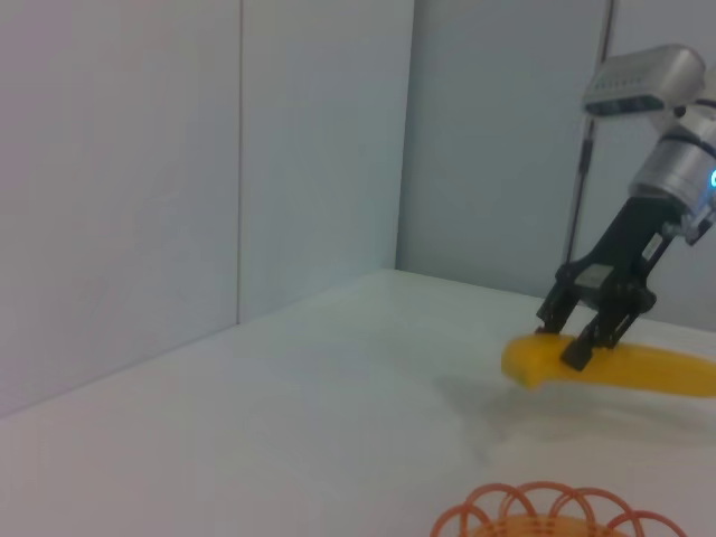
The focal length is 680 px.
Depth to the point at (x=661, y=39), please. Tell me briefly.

Roughly 0.907 m from the viewpoint.

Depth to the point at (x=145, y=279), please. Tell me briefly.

Roughly 0.643 m from the viewpoint.

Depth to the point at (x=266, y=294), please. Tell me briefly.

Roughly 0.831 m from the viewpoint.

